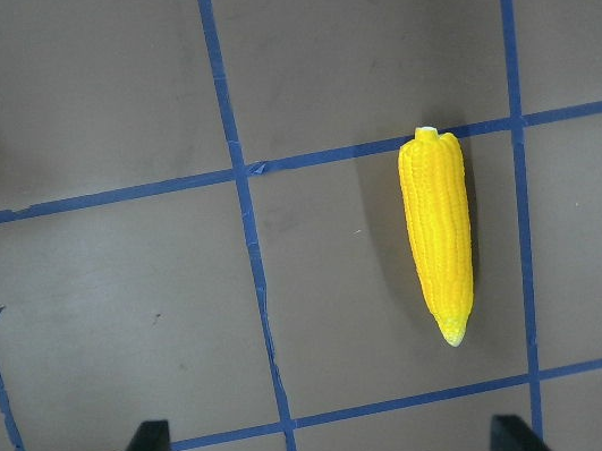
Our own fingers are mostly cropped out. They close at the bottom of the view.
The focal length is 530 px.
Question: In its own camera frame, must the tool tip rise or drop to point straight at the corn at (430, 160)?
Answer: up

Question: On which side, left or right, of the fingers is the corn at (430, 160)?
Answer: right

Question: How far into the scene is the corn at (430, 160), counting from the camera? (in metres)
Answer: 0.405 meters

